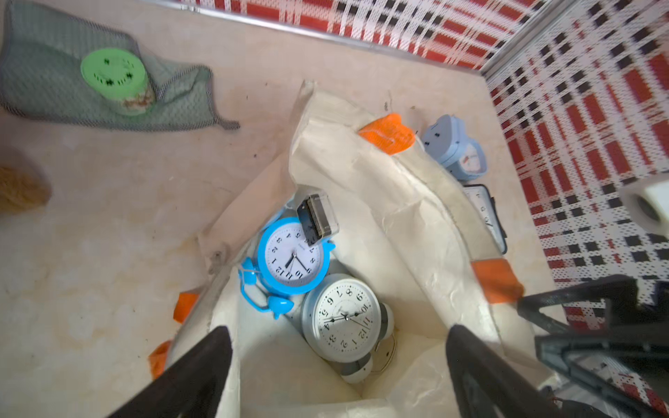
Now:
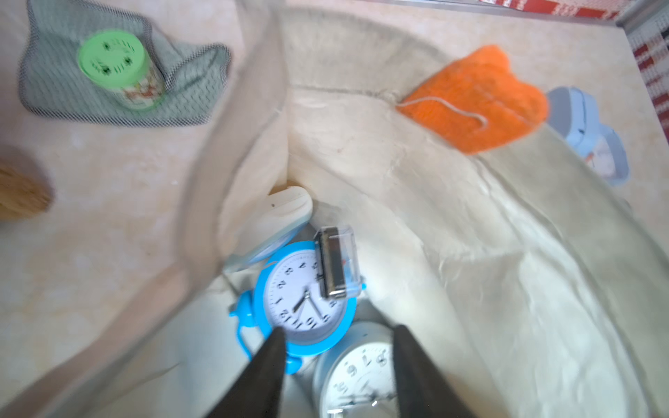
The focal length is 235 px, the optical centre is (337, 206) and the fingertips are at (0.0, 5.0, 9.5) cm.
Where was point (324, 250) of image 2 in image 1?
[312, 208]
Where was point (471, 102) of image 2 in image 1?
[388, 133]
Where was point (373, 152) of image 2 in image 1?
[342, 154]
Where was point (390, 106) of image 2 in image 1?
[354, 132]
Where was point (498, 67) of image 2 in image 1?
[396, 121]
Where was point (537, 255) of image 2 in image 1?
[425, 200]
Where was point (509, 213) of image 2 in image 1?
[411, 181]
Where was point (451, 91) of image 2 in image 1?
[380, 128]
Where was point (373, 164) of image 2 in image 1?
[341, 161]
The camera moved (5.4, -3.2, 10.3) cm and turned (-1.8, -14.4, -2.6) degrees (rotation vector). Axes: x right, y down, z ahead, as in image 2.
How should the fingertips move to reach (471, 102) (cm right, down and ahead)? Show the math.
In image 1: (388, 133)
Lens distortion: small, but non-square pixels can throw off triangulation
Depth ≈ 8.4 cm
Right of the camera ≈ 4.8 cm
Down from the camera ≈ -3.5 cm
From the fingertips = (right, down, depth) − fingertips = (4.8, -3.5, 8.4) − (0.0, 5.0, 9.5) = (4.8, -8.5, -1.1) cm
Would the fingertips close on that exact spot? no
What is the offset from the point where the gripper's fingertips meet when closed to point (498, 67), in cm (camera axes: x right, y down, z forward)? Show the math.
In image 1: (396, 121)
Lens distortion: small, but non-square pixels can throw off triangulation
Depth ≈ 7.8 cm
Right of the camera ≈ 5.3 cm
Down from the camera ≈ -4.3 cm
From the fingertips = (right, down, depth) − fingertips = (5.3, -4.3, 7.8) − (0.0, 5.0, 9.5) = (5.3, -9.3, -1.7) cm
Would the fingertips close on that exact spot? no
